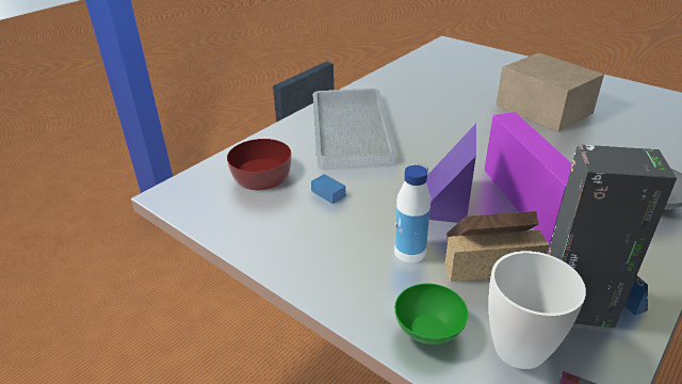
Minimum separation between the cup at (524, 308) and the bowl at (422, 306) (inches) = 1.0
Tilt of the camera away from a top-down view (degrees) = 55
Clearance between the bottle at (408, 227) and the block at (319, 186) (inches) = 5.7
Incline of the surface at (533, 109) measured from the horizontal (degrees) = 90
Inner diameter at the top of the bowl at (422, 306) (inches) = 3.4
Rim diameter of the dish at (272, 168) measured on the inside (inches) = 4.3
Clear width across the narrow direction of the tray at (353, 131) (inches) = 5.1
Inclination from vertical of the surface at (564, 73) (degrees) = 90
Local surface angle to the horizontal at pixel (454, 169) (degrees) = 58
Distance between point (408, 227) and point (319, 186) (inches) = 8.4
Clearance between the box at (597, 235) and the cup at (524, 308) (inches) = 0.4
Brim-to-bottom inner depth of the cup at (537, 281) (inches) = 4.3
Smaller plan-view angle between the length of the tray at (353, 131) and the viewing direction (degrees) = 3
